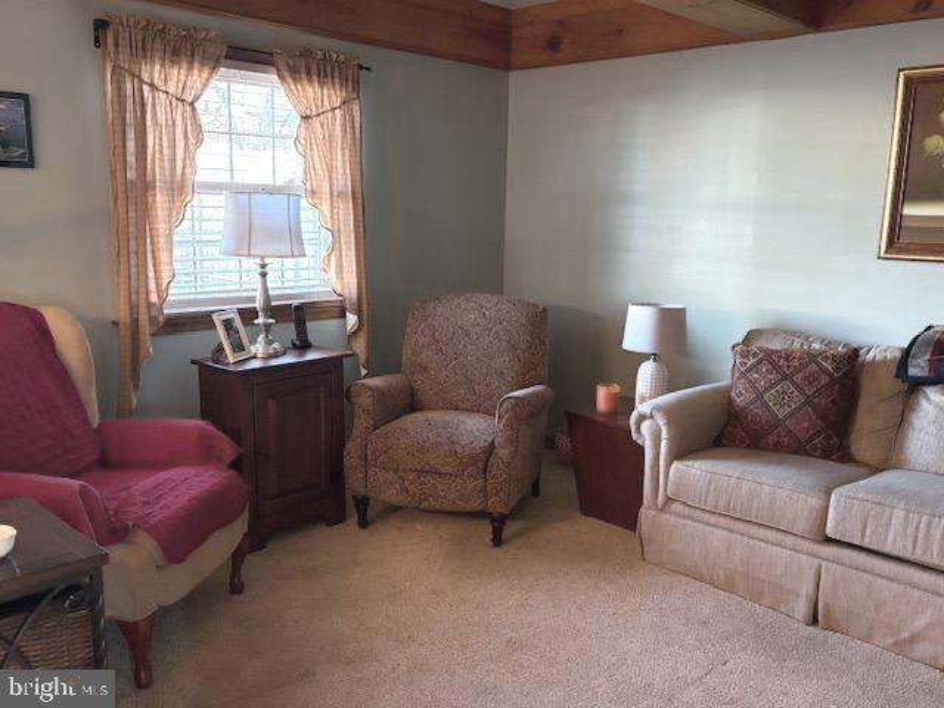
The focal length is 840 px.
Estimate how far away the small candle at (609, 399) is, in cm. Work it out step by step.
Endpoints: (608, 383), (608, 415)
Actual size: about 14.6 cm
Size in the image = 415 - 383 = 32 px
Distance = focal length * actual size / size in the image = 840 * 14.6 / 32 = 383.2 cm
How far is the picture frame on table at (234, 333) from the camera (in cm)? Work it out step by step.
Endpoints: (223, 310), (241, 361)
Actual size: about 21.9 cm
Size in the image = sqrt((241 - 223)^2 + (361 - 310)^2) = 54 px
Distance = focal length * actual size / size in the image = 840 * 21.9 / 54 = 340.7 cm
